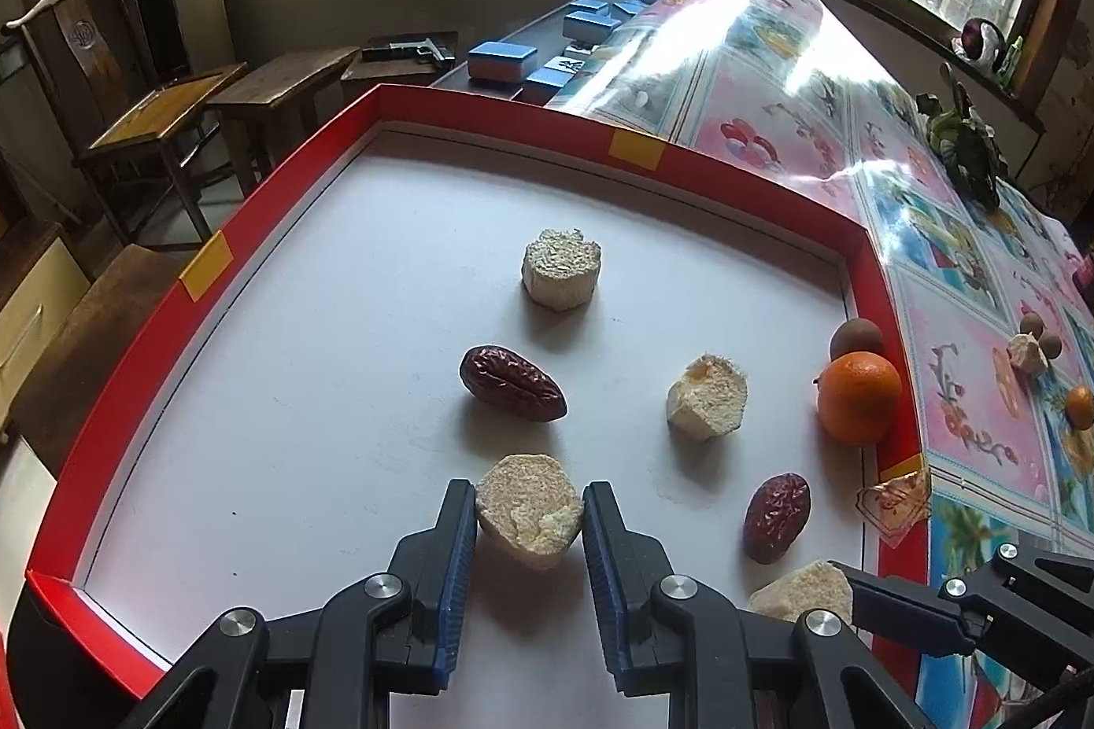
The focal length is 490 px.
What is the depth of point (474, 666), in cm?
11.1
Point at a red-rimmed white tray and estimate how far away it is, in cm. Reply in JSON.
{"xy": [219, 247], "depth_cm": 14.5}
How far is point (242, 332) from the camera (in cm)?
15.5
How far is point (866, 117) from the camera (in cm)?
33.4
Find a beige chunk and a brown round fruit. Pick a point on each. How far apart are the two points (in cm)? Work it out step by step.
Beige chunk: pixel (530, 518), depth ≈ 11.3 cm
Brown round fruit: pixel (856, 339), depth ≈ 15.9 cm
Difference in the image plane ≈ 13.8 cm
Depth difference = 15.9 − 11.3 = 4.6 cm
Total distance = √(difference in the image plane² + depth difference²) = √(13.8² + 4.6²) = 14.5 cm
